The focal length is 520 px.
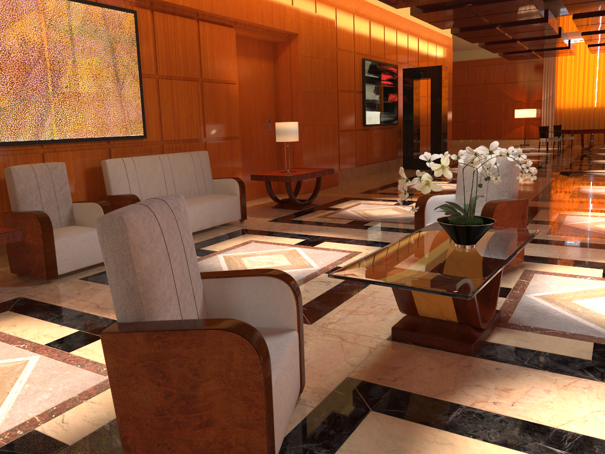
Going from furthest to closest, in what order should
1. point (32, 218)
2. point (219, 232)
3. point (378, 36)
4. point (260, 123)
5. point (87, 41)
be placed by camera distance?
point (378, 36) > point (260, 123) > point (219, 232) > point (87, 41) > point (32, 218)

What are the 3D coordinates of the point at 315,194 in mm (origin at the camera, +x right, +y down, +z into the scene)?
(194, -172, 8004)

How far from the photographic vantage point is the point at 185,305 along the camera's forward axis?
2085 mm

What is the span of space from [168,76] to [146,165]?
1346 mm

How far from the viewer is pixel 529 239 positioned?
3239 mm

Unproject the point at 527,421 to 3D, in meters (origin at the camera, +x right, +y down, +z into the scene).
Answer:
(0.93, 0.89, 2.16)

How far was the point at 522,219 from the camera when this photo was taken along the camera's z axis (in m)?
4.29

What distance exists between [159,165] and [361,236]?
8.10 ft

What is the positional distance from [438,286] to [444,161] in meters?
0.91

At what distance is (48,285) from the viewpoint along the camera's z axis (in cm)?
429

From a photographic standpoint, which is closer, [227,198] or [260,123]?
[227,198]

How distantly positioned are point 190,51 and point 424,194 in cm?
392

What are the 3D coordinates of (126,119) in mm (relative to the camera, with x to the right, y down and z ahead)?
(-2003, -990, 5966)

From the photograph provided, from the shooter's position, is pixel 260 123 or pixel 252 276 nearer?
pixel 252 276

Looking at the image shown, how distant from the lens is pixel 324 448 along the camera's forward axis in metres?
2.03

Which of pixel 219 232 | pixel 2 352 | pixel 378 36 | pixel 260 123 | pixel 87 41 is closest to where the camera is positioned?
pixel 2 352

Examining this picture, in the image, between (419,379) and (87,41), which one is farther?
(87,41)

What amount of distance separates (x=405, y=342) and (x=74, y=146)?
4150 mm

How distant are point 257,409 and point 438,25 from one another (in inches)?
445

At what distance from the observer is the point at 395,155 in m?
13.3

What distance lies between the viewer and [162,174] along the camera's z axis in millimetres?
6084

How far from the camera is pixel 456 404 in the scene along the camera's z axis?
2.31 meters

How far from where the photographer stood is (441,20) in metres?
11.1
